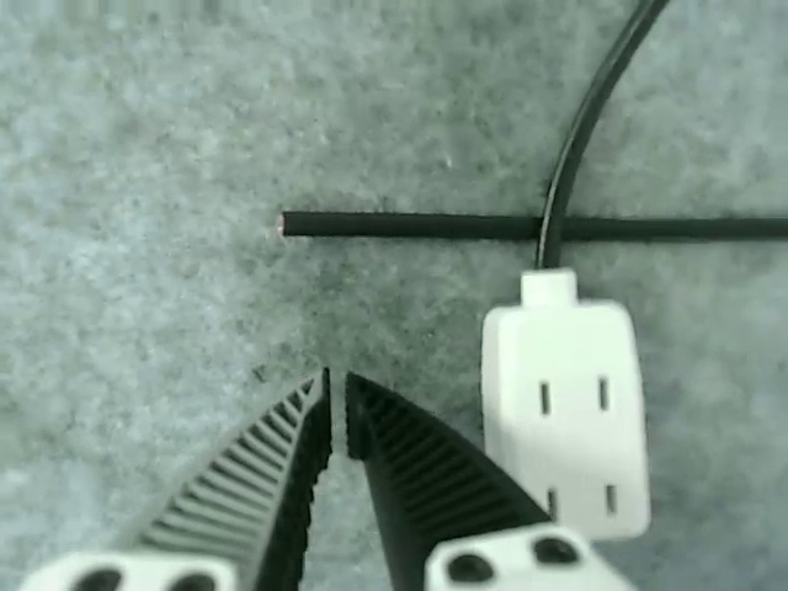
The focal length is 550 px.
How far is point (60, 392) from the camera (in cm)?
12.8
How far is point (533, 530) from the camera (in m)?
0.073
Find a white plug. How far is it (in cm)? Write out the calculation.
Location: (562, 384)
Edge pixels: (484, 411), (643, 401)
Span in pixels = sqrt((643 - 484)**2 + (411 - 401)**2) = 159 px
True span ~ 3.2 cm
Depth = focal length * true span / span in pixels = 550 * 3.2 / 159 = 11.1 cm
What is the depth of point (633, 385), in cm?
11.2
